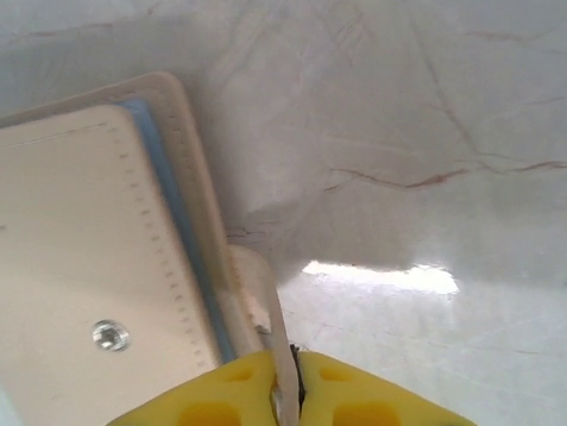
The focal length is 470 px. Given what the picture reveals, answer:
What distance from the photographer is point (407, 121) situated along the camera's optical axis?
0.100m

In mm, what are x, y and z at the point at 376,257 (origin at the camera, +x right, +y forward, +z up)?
(22, 113, -11)

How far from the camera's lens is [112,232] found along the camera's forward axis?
97 millimetres

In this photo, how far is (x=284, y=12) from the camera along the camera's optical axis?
9.6 centimetres

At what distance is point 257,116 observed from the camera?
0.345ft

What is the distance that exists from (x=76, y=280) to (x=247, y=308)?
39 millimetres

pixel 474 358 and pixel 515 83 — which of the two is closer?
pixel 515 83

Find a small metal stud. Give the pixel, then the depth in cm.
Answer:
(109, 334), 10.8 cm

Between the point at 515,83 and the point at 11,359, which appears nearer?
the point at 515,83

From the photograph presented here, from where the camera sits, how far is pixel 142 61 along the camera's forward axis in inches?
4.13

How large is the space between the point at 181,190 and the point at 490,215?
69 millimetres

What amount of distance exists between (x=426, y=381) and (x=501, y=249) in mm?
42

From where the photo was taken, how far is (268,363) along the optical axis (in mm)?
84

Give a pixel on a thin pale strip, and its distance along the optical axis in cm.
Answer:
(272, 306), 10.6 cm

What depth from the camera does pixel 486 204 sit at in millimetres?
104

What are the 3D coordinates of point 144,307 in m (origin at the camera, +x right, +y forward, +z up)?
(-0.031, 0.103, -0.021)

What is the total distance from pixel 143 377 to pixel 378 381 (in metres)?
0.061

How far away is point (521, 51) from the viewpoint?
9.1 centimetres
